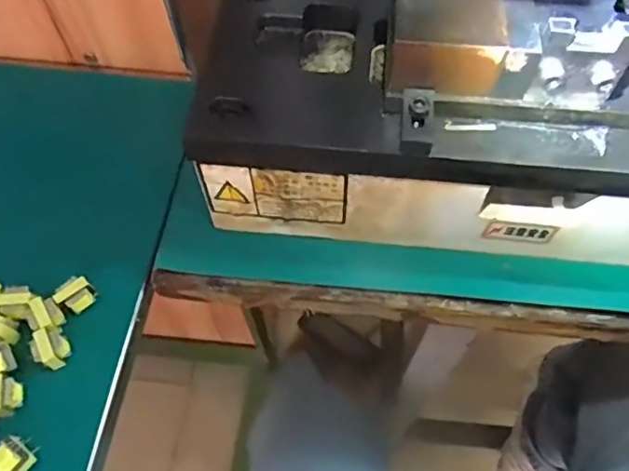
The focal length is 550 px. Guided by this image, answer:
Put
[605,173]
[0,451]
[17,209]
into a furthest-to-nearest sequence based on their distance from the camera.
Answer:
1. [17,209]
2. [0,451]
3. [605,173]

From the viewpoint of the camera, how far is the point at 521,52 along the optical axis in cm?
23.9

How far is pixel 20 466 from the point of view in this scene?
0.943ft

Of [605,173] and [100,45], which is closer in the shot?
[605,173]

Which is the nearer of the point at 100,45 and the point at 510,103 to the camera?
the point at 510,103

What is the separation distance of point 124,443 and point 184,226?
72.3 cm

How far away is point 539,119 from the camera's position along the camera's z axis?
264 millimetres

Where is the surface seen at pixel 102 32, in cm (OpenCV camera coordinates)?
(-15.4, -14.9, 40.9)

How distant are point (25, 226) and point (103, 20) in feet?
1.016

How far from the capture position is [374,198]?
30.0 centimetres

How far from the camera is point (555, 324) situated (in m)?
0.322

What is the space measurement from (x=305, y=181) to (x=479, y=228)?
4.14 inches

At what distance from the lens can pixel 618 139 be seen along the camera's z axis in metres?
0.263

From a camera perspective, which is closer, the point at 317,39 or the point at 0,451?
the point at 0,451

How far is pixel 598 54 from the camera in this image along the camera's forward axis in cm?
23.8

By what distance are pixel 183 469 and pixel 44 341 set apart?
76.0 cm

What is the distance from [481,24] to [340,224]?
13.5 centimetres

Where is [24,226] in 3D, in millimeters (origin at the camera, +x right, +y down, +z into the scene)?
(-317, -10, 615)

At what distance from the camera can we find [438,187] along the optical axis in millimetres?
284

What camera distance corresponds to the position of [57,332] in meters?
0.320

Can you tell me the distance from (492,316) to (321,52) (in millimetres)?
188

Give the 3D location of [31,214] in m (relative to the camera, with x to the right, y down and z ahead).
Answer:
(-0.310, -0.023, 0.616)

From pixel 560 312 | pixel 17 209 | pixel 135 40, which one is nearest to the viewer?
pixel 560 312
